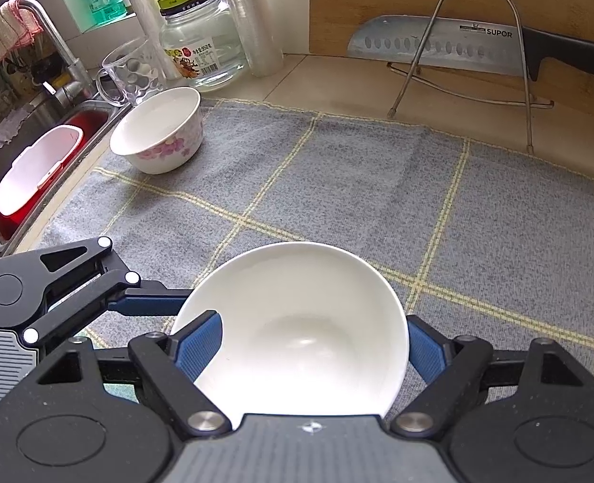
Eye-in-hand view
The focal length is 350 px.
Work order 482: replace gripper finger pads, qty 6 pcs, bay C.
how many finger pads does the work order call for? It calls for 6 pcs.
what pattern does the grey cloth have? It has a grid of yellowish stitched lines.
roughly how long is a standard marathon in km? A marathon is about 42.2 km long.
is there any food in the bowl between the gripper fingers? No, it's empty.
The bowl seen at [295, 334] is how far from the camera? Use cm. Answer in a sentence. The bowl seen at [295, 334] lies at roughly 15.7 cm from the camera.
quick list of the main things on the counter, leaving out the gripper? Two bowls, cloth, glass mug, glass jar, knife, wire stand
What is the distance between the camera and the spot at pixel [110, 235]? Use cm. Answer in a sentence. The scene depth at the spot at pixel [110, 235] is 32.9 cm.
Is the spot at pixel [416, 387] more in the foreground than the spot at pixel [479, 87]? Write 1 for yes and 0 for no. 1
